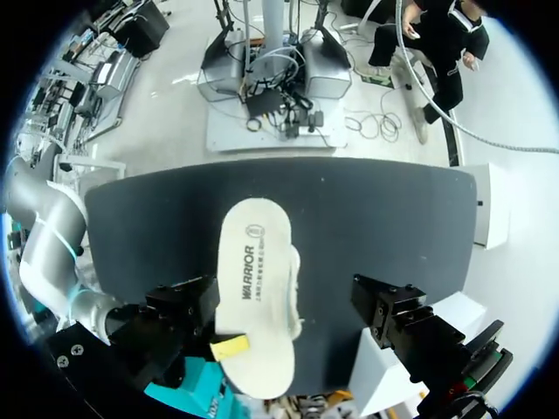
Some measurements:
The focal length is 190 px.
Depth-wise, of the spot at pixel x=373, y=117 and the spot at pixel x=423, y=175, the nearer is the spot at pixel x=423, y=175.
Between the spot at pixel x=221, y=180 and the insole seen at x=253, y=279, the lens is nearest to the insole seen at x=253, y=279.
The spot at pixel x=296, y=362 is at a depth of 35.6 cm.
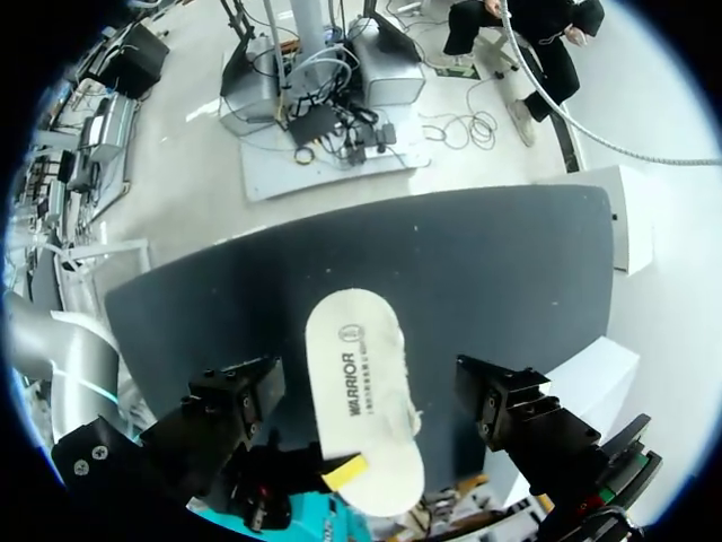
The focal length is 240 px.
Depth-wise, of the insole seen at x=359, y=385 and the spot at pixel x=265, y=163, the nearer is the insole seen at x=359, y=385.
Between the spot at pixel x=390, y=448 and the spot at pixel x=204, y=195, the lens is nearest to the spot at pixel x=390, y=448.
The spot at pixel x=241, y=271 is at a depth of 29.5 cm.
